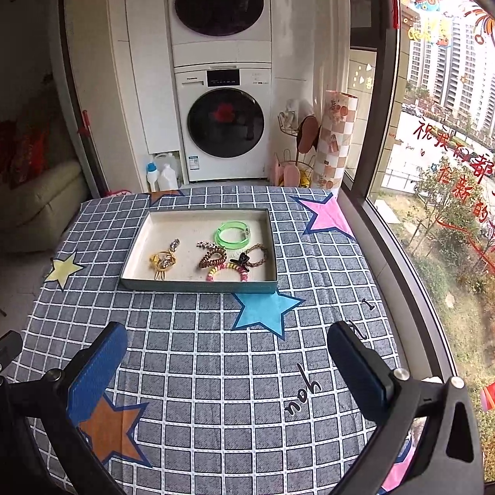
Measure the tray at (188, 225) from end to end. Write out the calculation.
Real size: about 30.3 cm
Edge pixels: (129, 249), (274, 250)
Size in pixels = sqrt((274 - 129)^2 + (250 - 249)^2) = 145 px
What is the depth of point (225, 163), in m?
1.580
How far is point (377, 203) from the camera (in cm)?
119.3
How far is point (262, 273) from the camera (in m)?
0.450
